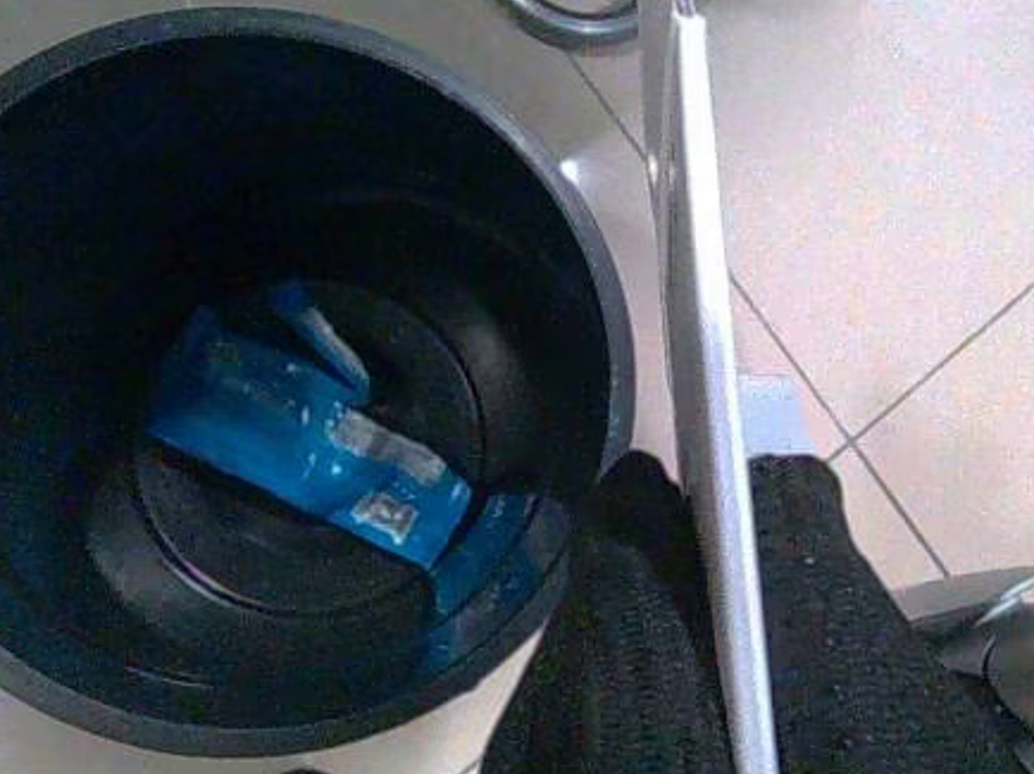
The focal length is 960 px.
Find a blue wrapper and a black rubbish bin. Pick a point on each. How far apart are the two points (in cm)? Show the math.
Blue wrapper: at (310, 453), depth ≈ 55.3 cm
Black rubbish bin: at (1, 651), depth ≈ 29.8 cm
Difference across the image ≈ 5.9 cm
Depth difference = 55.3 - 29.8 = 25.5 cm
Distance = √(difference across the image² + depth difference²) = √(5.9² + 25.5²) = 26.2 cm
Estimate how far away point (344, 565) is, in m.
0.58
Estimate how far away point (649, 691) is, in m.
0.06
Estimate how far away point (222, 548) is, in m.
0.56
